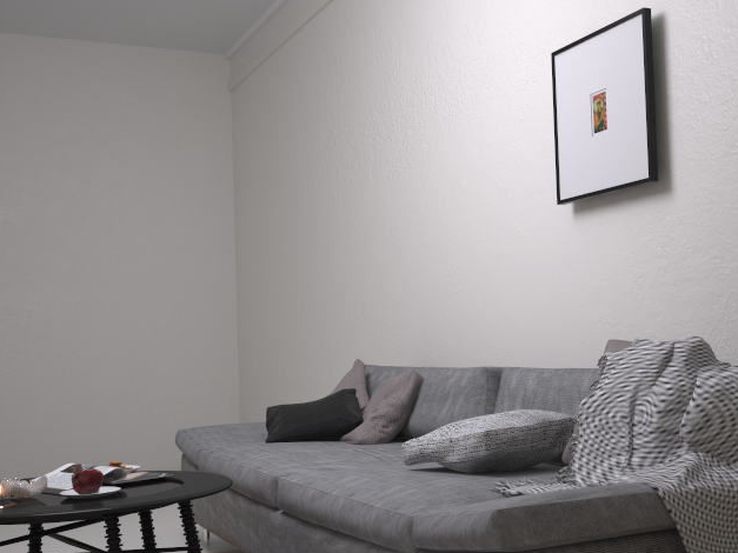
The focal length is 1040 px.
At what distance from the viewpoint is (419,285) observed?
5170 mm

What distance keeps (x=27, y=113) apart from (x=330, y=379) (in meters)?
3.24

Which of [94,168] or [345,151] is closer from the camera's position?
[345,151]

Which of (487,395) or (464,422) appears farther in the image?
(487,395)

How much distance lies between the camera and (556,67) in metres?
3.88

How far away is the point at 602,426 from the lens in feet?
8.99

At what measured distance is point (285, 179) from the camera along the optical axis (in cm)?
718

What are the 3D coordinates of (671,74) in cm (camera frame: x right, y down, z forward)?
(99, -66, 334)

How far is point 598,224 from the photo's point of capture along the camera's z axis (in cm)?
373

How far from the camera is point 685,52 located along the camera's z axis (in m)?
3.28

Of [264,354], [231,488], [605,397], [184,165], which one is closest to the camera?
[605,397]

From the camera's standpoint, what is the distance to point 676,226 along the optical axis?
10.9 feet

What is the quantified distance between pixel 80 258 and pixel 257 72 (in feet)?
6.19

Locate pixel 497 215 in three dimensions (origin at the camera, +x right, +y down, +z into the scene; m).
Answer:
(0.55, -0.26, 4.43)

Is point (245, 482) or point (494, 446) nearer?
point (494, 446)

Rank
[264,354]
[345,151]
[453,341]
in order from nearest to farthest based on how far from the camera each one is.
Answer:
1. [453,341]
2. [345,151]
3. [264,354]

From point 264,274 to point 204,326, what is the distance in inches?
34.8

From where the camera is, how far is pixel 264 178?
763cm

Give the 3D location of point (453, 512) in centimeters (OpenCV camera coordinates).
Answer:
(19, 53, 233)

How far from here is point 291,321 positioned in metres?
7.07

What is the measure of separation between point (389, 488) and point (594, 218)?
4.70 feet

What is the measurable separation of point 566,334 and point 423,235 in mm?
1365

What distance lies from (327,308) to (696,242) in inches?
136
